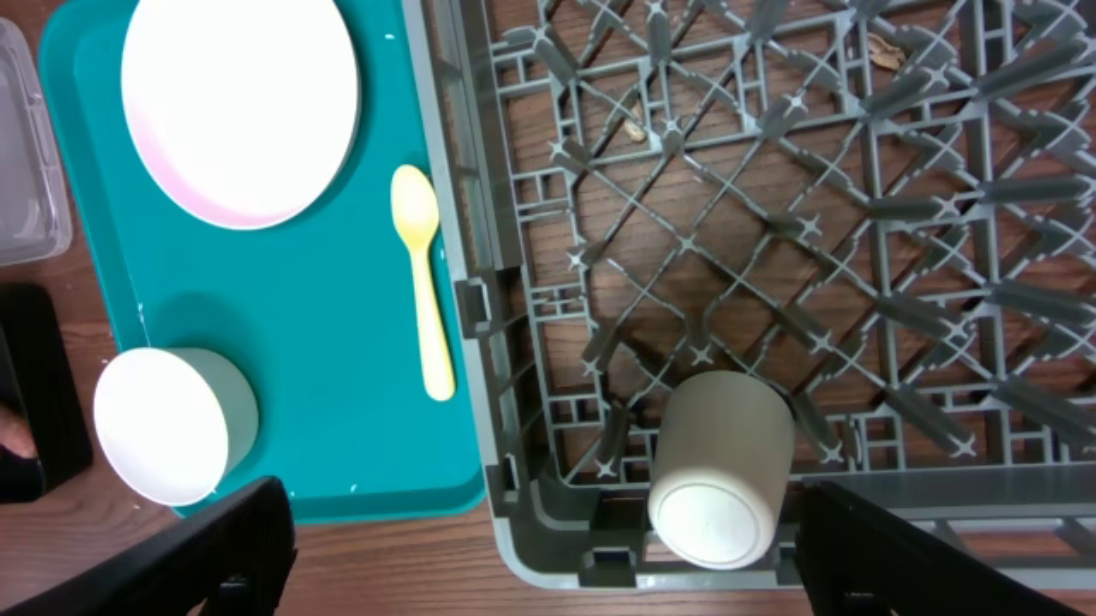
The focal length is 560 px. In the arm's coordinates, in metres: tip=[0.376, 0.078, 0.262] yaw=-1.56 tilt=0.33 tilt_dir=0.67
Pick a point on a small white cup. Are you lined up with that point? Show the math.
Small white cup: pixel (177, 409)
Where the gripper would land: (632, 295)
Error right in the picture ≈ -0.323 m
Error up in the picture ≈ -0.092 m
Picture right, in the arm's axes = (cos(yaw), sin(yaw)) = (cos(-1.56), sin(-1.56)) = (0.011, -1.000)
Picture up, in the arm's axes = (-sin(yaw), cos(yaw)) = (1.000, 0.011)
Move = error right × picture right + error up × picture up = -0.323 × (0.011, -1.000) + (-0.092) × (1.000, 0.011) = (-0.096, 0.322) m
Goal = tip + move = (0.376, 0.078) + (-0.096, 0.322) = (0.280, 0.400) m
Distance to move = √((-0.096)² + 0.322²) = 0.336 m
Lined up (within 0.02 m)? 0.336 ≥ 0.02, so no
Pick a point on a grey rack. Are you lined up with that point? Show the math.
Grey rack: pixel (937, 242)
Where the gripper would land: (632, 295)
Error right in the picture ≈ 0.161 m
Error up in the picture ≈ 0.036 m
Picture right, in the arm's axes = (cos(yaw), sin(yaw)) = (cos(-1.56), sin(-1.56)) = (0.011, -1.000)
Picture up, in the arm's axes = (-sin(yaw), cos(yaw)) = (1.000, 0.011)
Move = error right × picture right + error up × picture up = 0.161 × (0.011, -1.000) + 0.036 × (1.000, 0.011) = (0.038, -0.161) m
Goal = tip + move = (0.376, 0.078) + (0.038, -0.161) = (0.414, -0.083) m
Distance to move = √(0.038² + (-0.161)²) = 0.165 m
Lined up (within 0.02 m)? 0.165 ≥ 0.02, so no
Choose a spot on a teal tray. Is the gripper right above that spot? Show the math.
Teal tray: pixel (286, 296)
Where the gripper would land: (632, 295)
Error right in the picture ≈ -0.254 m
Error up in the picture ≈ -0.011 m
Picture right, in the arm's axes = (cos(yaw), sin(yaw)) = (cos(-1.56), sin(-1.56)) = (0.011, -1.000)
Picture up, in the arm's axes = (-sin(yaw), cos(yaw)) = (1.000, 0.011)
Move = error right × picture right + error up × picture up = -0.254 × (0.011, -1.000) + (-0.011) × (1.000, 0.011) = (-0.014, 0.254) m
Goal = tip + move = (0.376, 0.078) + (-0.014, 0.254) = (0.362, 0.332) m
Distance to move = √((-0.014)² + 0.254²) = 0.254 m
Lined up (within 0.02 m)? 0.254 ≥ 0.02, so no
